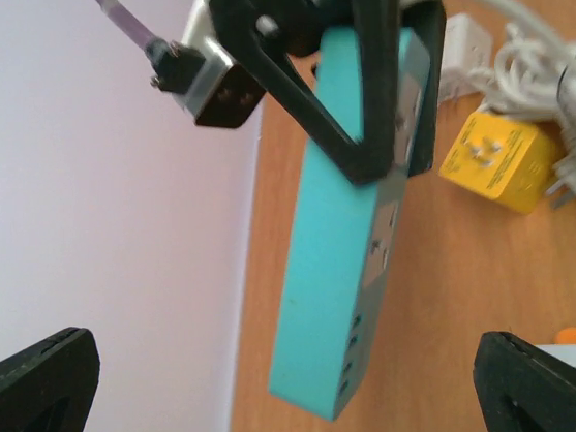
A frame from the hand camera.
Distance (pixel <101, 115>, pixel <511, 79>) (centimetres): 57.8
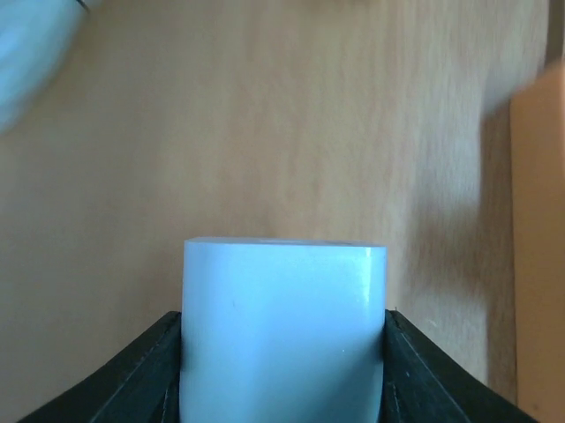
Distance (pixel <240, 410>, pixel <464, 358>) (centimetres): 11.8
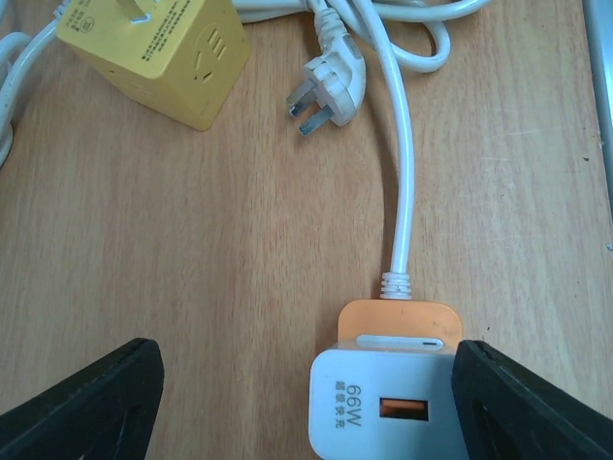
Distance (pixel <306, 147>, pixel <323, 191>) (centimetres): 2.6
